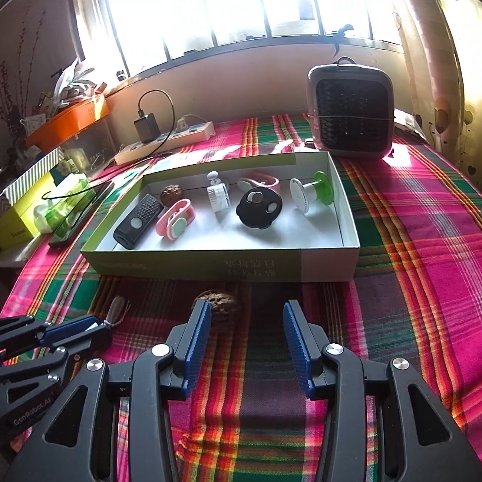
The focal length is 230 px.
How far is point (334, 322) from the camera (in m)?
0.135
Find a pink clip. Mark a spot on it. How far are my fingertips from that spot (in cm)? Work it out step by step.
Where the fingertips would meet: at (246, 311), depth ≈ 12.9 cm
Pink clip: at (179, 216), depth ≈ 22.3 cm
Ahead = object depth - fingertip depth = 22.3 - 12.9 = 9.4 cm
Right of the fingertips ≈ -6.7 cm
Down from the fingertips ≈ -6.9 cm
Total distance = sqrt(ahead^2 + right^2 + down^2) = sqrt(9.4^2 + (-6.7)^2 + (-6.9)^2) = 13.4 cm
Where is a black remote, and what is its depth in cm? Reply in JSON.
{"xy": [146, 211], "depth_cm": 23.5}
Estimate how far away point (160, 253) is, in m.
0.160
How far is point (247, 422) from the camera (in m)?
0.101
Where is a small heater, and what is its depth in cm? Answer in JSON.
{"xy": [350, 99], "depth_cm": 21.6}
